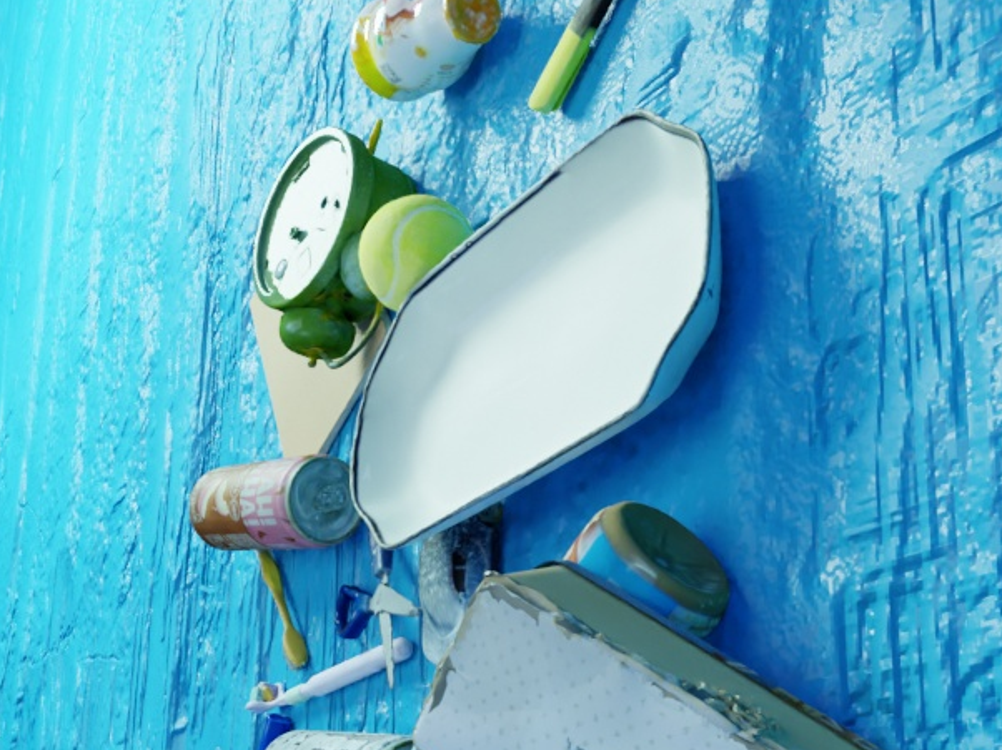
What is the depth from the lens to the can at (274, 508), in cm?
97.6
